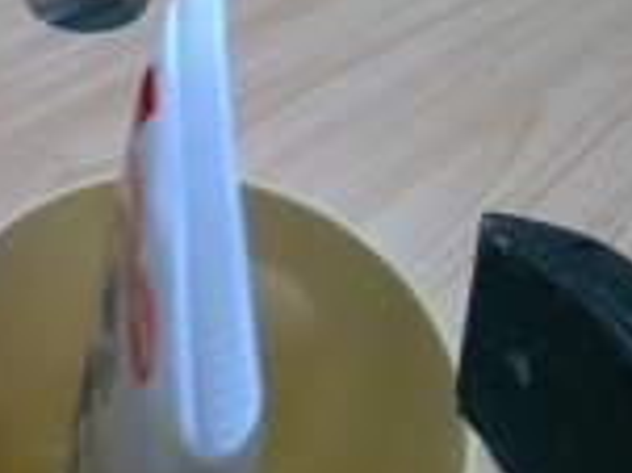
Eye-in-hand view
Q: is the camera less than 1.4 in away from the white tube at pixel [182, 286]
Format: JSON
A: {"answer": false}
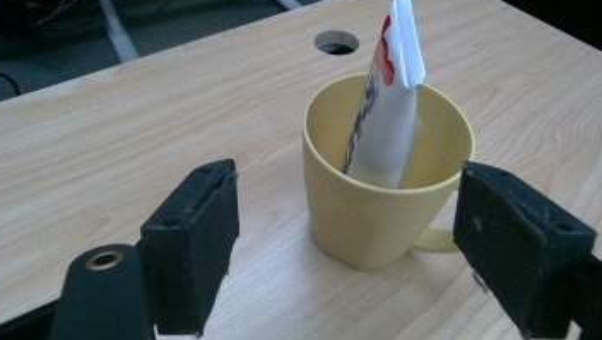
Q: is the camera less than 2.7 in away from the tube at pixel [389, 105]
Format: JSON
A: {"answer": false}
